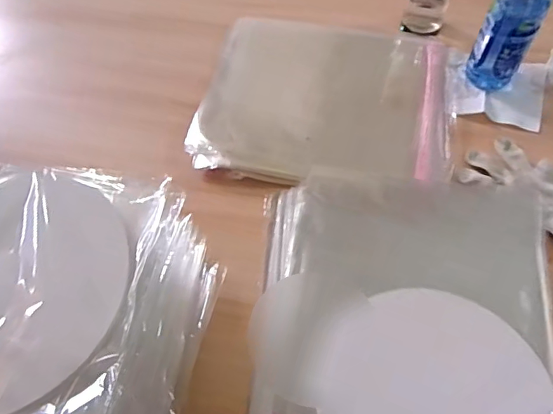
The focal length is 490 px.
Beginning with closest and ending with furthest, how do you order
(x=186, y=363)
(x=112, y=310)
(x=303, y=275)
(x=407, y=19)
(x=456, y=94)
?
(x=112, y=310)
(x=186, y=363)
(x=303, y=275)
(x=456, y=94)
(x=407, y=19)

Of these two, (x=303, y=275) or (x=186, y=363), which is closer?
(x=186, y=363)

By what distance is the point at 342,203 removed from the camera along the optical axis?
645mm

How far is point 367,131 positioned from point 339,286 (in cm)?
24.0

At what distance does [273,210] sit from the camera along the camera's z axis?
0.658 metres

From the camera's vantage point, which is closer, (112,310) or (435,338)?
(112,310)

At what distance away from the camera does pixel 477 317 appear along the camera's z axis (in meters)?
0.573

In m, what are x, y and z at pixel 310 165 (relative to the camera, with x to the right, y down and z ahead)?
(0.045, -0.056, 0.687)

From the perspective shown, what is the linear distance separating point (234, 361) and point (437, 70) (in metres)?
0.531

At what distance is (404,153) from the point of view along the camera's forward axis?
2.243 feet

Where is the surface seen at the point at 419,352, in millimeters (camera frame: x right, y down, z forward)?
(157, 164, 555)

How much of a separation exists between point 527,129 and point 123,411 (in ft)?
2.126

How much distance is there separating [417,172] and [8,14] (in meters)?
0.776

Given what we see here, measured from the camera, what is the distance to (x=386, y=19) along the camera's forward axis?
1.066 m

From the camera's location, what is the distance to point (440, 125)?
27.97 inches

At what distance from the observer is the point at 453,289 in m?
0.596

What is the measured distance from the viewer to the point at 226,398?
523 millimetres

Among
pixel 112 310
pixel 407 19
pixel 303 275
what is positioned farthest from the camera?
pixel 407 19

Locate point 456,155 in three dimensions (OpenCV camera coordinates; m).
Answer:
(0.247, -0.070, 0.705)

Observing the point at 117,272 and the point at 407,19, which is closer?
the point at 117,272

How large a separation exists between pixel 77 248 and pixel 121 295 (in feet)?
0.202

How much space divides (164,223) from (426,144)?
15.91 inches

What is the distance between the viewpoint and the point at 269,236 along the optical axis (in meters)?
0.637
